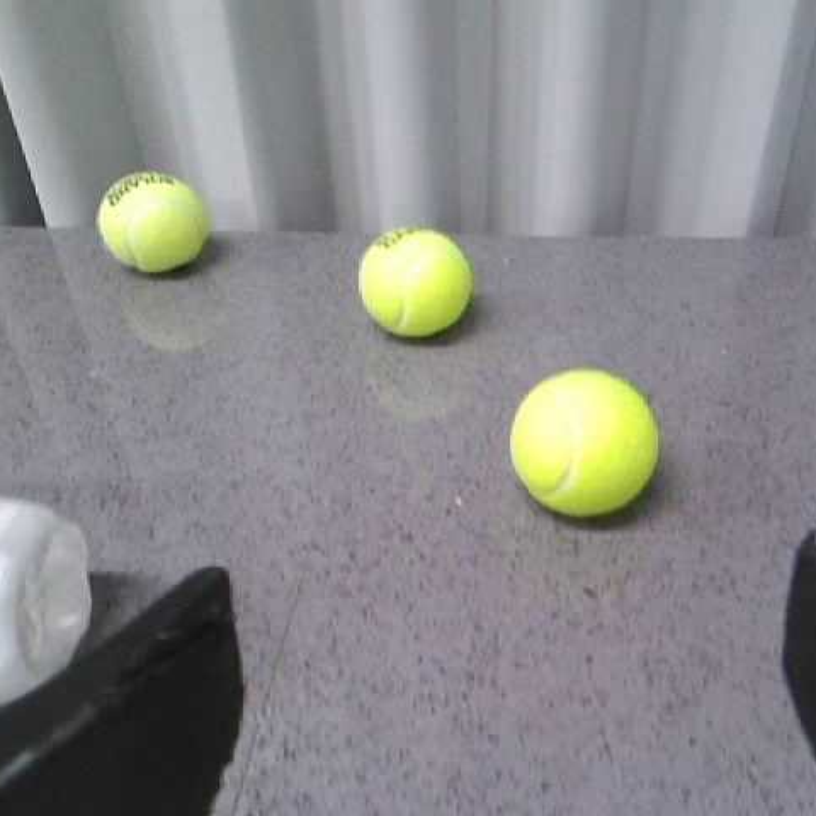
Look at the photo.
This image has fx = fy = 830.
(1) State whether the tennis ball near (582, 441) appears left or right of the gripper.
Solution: Right, I think.
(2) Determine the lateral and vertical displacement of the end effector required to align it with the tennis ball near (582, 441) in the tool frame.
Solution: Go 35 millimetres to the right and 75 millimetres down.
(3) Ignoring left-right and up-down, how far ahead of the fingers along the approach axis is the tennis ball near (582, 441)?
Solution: Estimated 227 millimetres.
